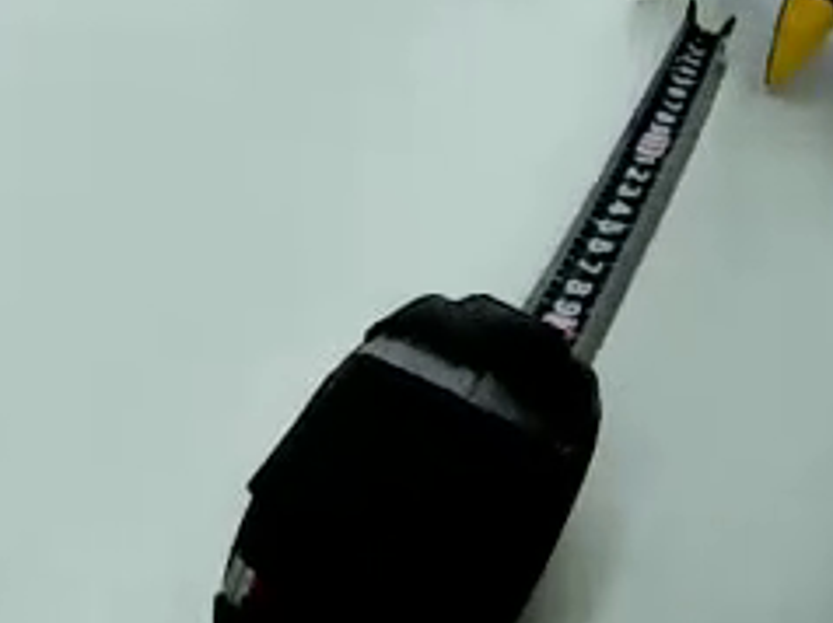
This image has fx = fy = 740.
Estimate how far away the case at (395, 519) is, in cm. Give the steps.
True size: about 4.6 cm
Endpoints: (274, 452), (531, 595)
Apparent size = sqrt((531 - 274)^2 + (595 - 452)^2) = 294 px
Distance = focal length * true size / apparent size = 740 * 4.6 / 294 = 11.6 cm
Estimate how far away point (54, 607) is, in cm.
16.0
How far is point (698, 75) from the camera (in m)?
0.313
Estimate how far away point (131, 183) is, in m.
0.251
